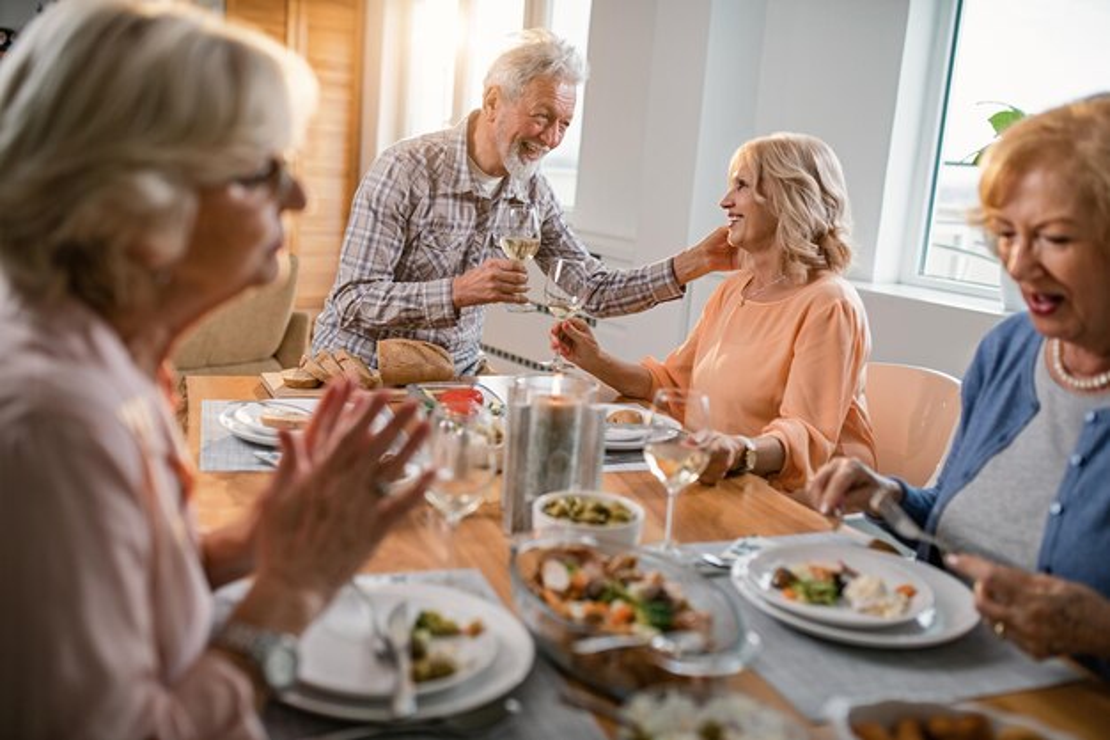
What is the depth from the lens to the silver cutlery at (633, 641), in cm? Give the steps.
Opposite edges: (571, 648), (706, 641)
Real size parallel to the image plane ≈ 13.0 cm
Size in the image = √((706 − 571)² + (648 − 641)²) = 135 px
Focal length ≈ 1000 px
Depth = focal length × real size / size in the image = 1000 × 13.0 / 135 = 96.3 cm
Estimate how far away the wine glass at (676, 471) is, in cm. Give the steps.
Opposite edges: (676, 388), (676, 554)
Real size parallel to the image plane ≈ 23.4 cm
Size in the image = 554 − 388 = 166 px
Depth = focal length × real size / size in the image = 1000 × 23.4 / 166 = 141.0 cm
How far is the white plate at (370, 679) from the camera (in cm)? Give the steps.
Opposite edges: (301, 641), (531, 669)
Real size parallel to the image plane ≈ 21.5 cm
Size in the image = √((531 − 301)² + (669 − 641)²) = 232 px
Depth = focal length × real size / size in the image = 1000 × 21.5 / 232 = 92.7 cm
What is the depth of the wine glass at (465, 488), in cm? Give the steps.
Opposite edges: (460, 412), (448, 554)
Real size parallel to the image plane ≈ 16.7 cm
Size in the image = √((460 − 448)² + (554 − 412)²) = 143 px
Depth = focal length × real size / size in the image = 1000 × 16.7 / 143 = 116.8 cm
